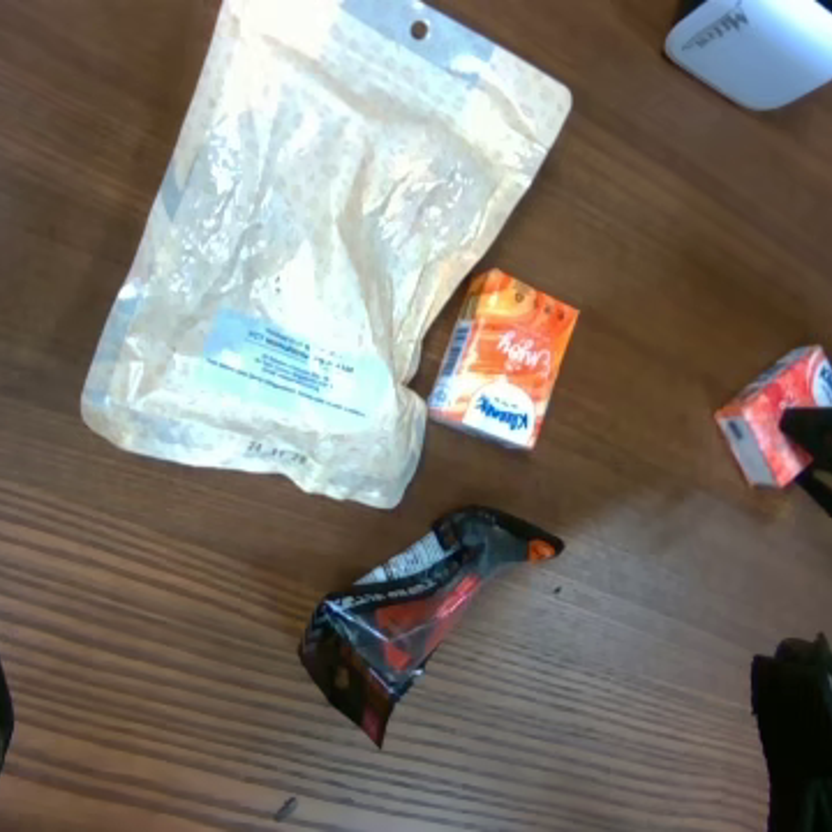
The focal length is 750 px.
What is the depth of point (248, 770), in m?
0.346
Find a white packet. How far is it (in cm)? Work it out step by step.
Position in the image: (370, 130)
Opposite edges: (162, 185), (452, 292)
Apparent span = sqrt((452 - 162)**2 + (292 - 185)**2) = 309 px
Real span ~ 13.4 cm
Depth = focal length * real span / apparent span = 750 * 13.4 / 309 = 32.5 cm
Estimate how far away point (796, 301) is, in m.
0.463
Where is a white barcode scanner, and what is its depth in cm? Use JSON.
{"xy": [766, 47], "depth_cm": 38.7}
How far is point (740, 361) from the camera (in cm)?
44.7
